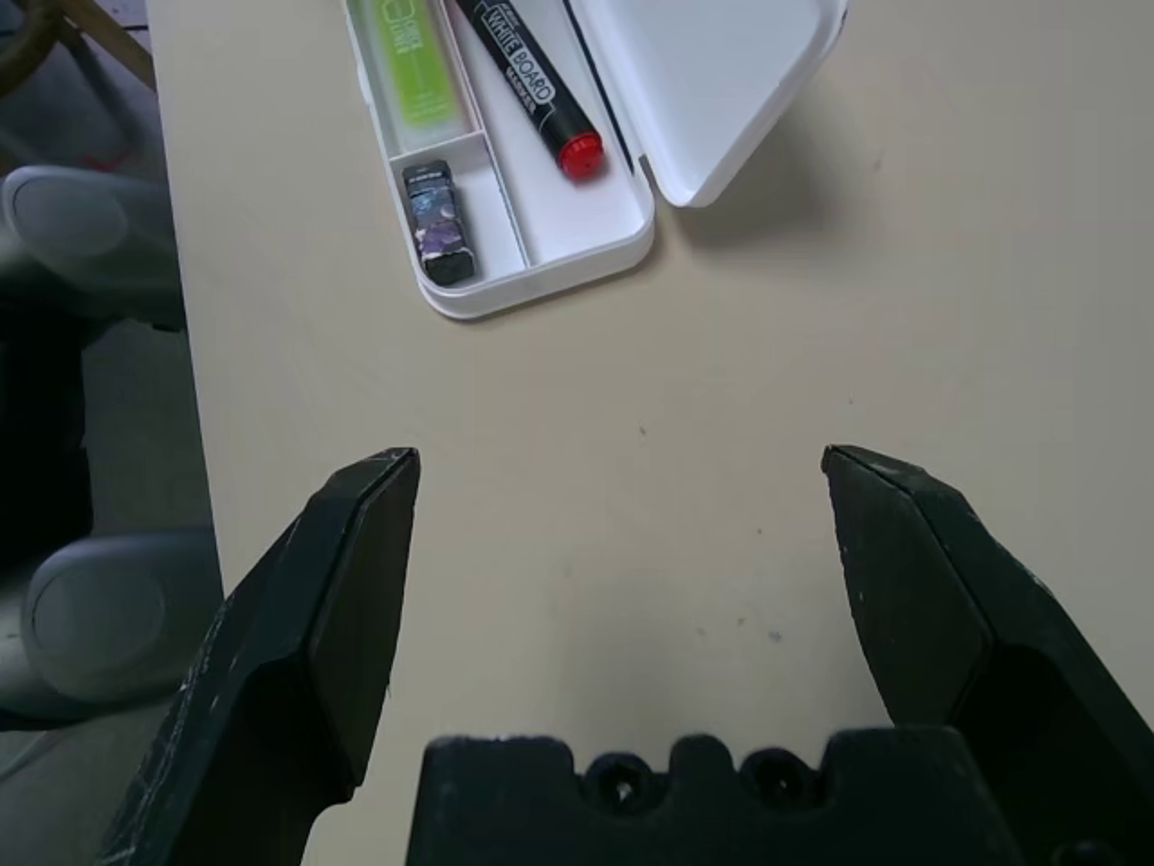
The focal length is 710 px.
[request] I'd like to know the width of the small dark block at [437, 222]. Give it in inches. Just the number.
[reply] 0.7
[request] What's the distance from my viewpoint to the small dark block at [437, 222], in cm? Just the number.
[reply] 24.6
